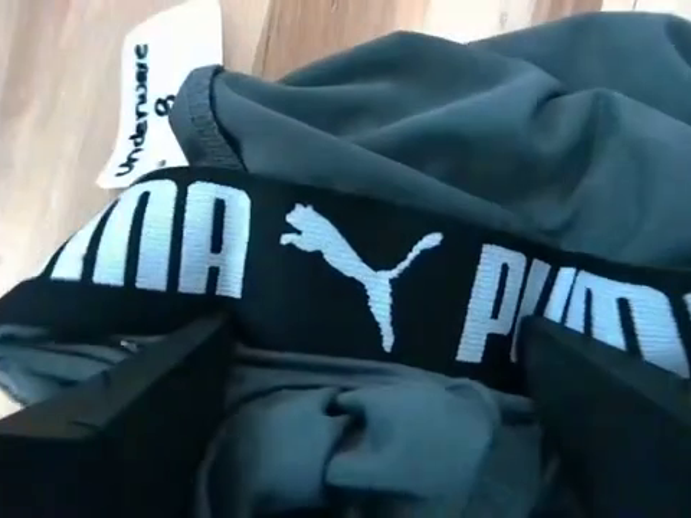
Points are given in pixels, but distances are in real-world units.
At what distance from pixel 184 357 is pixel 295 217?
0.04 meters

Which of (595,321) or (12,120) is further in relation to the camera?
(12,120)

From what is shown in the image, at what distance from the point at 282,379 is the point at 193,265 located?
3.2 cm

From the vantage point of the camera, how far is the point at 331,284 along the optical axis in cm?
10.2

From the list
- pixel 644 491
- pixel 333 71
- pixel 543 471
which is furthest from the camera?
pixel 333 71

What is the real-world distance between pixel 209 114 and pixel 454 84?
6.2 cm

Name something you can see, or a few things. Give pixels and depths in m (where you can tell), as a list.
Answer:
- black white-lettered waistband [375, 266]: 0.102 m
- white paper tag [166, 87]

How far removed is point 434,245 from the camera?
0.10 metres

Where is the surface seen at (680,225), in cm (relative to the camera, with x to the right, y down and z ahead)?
(7.6, -0.8, 10.7)

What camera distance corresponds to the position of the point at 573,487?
8.8 cm

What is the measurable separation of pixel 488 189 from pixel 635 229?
3.5 cm

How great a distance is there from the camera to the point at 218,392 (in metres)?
0.10

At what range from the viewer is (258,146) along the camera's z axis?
0.357 feet

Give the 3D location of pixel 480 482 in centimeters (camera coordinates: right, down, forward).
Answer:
(2.7, 4.5, 9.2)

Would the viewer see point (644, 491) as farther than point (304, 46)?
No

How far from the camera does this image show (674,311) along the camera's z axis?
99 millimetres

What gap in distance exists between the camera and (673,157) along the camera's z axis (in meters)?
0.11

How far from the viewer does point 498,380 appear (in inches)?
4.14
